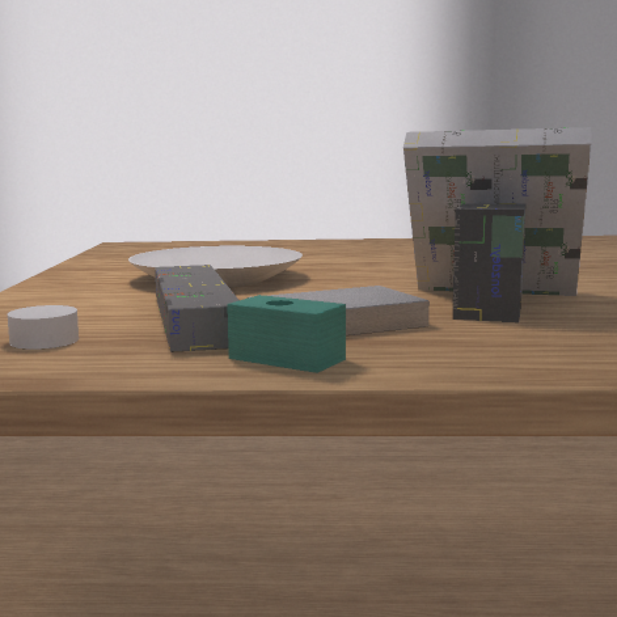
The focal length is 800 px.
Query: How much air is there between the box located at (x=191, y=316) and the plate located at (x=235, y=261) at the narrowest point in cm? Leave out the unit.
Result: 0.4
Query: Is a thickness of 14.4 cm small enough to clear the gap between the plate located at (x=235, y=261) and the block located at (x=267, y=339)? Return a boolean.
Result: True
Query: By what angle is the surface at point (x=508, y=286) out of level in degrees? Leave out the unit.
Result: 90
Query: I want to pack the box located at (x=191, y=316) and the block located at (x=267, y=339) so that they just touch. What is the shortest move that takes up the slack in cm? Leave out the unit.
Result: 0.8
